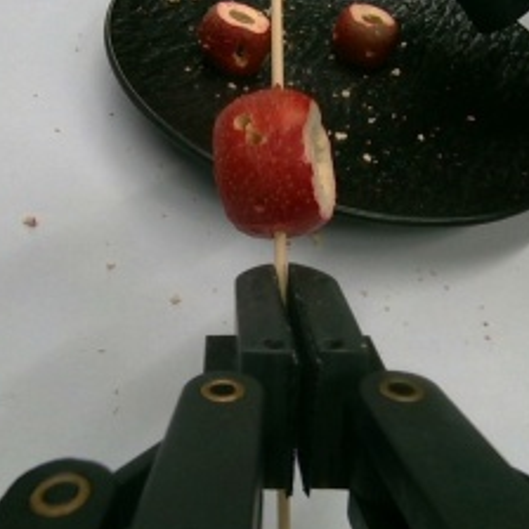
width (the red fruit at pixel [268, 133]) - 0.019 m
the red fruit at pixel [268, 133] vs the black textured plate closest - the red fruit
Distance (the red fruit at pixel [268, 133], the black textured plate at pixel [456, 128]) - 0.168 m
